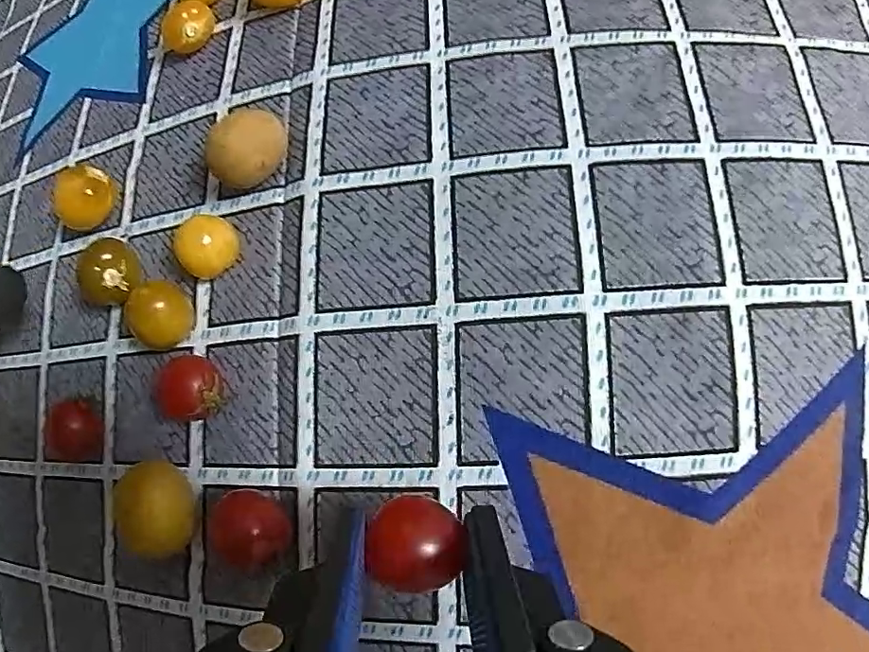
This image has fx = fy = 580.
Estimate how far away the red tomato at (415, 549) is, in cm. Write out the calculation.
Physical span ≈ 2.0 cm
Opposite edges: (415, 494), (415, 593)
Apparent span = 593 − 494 = 99 px
Distance from the camera = focal length × physical span / apparent span = 580 × 2.0 / 99 = 11.7 cm
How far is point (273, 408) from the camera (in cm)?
16.4
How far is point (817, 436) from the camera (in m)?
0.124
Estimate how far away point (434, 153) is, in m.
0.161
